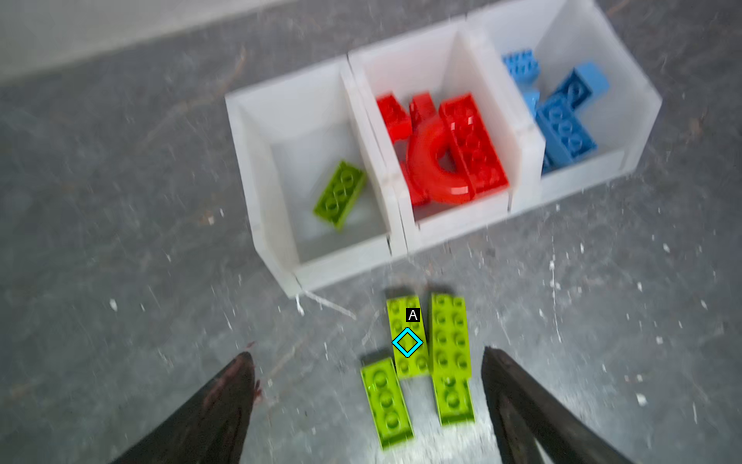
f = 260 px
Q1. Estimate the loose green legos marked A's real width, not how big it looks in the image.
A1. about 3.1 centimetres

